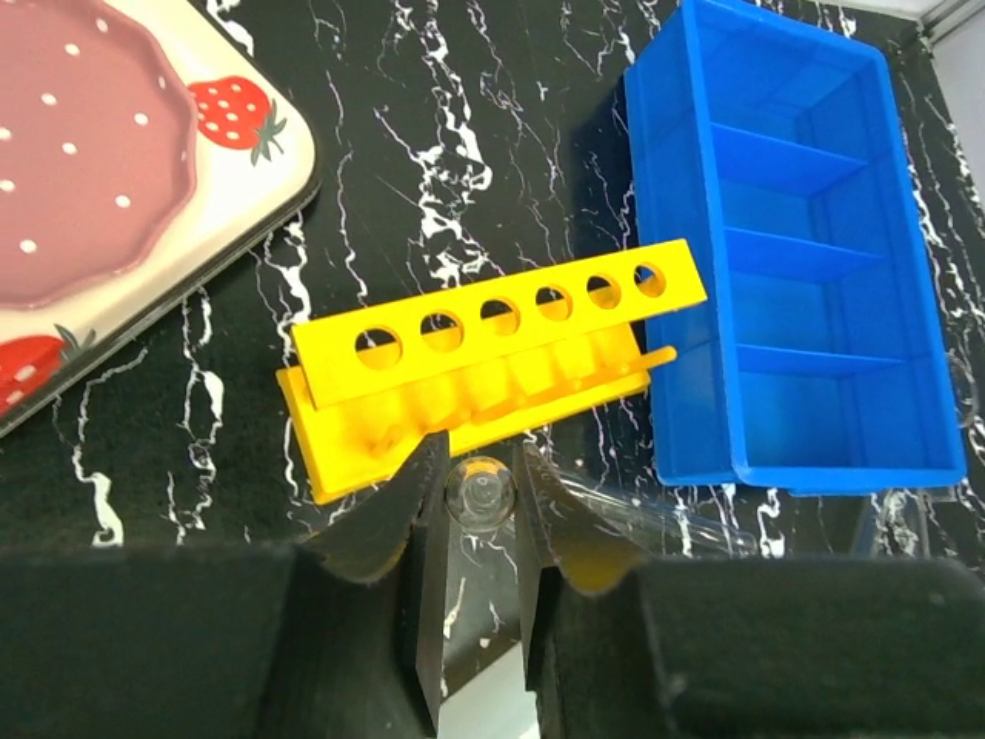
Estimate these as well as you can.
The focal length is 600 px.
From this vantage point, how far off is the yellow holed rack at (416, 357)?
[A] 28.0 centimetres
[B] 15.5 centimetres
[A] 28.0 centimetres
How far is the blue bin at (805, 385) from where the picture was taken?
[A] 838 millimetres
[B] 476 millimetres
[B] 476 millimetres
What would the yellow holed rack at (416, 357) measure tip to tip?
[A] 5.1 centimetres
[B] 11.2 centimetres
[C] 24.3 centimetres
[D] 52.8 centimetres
[C] 24.3 centimetres
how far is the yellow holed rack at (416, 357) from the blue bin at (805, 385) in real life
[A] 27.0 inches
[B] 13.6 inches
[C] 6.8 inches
[B] 13.6 inches
